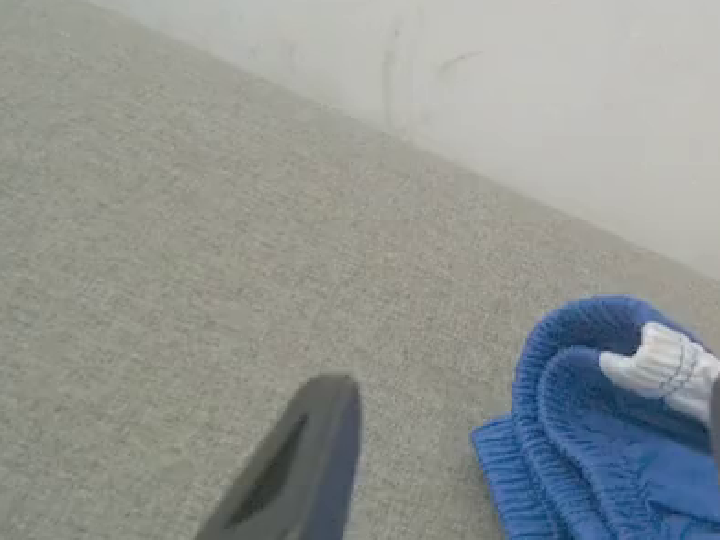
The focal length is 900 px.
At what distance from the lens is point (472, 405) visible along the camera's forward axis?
268mm

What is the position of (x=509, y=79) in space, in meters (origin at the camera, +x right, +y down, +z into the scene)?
(0.087, -0.113, 0.528)

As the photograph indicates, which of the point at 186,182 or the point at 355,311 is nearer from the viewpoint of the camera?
the point at 355,311

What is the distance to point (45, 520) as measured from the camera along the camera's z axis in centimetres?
21.0

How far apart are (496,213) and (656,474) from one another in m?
0.184

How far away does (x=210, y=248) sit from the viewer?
0.300m

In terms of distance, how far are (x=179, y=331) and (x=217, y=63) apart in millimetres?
203

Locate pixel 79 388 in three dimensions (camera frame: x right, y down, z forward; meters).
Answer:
(-0.067, 0.029, 0.241)

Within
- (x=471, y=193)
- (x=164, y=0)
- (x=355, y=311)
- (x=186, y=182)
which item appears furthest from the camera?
(x=164, y=0)

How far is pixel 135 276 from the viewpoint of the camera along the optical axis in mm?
280

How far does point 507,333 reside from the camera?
30.5cm

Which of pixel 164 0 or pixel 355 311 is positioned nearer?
pixel 355 311

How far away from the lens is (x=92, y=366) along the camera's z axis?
0.811ft

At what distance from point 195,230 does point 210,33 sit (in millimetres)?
298

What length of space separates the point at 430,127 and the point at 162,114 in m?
0.226

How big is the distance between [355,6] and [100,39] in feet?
0.563

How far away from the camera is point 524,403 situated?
23.0 centimetres

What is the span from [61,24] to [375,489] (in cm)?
26.8

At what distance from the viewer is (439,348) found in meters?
0.288

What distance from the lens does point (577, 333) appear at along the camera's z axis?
224mm

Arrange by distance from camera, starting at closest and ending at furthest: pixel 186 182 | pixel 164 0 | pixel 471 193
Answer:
1. pixel 186 182
2. pixel 471 193
3. pixel 164 0

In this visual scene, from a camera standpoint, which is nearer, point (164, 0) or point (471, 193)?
point (471, 193)

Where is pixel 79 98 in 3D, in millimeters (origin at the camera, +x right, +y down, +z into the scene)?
(-100, -63, 359)
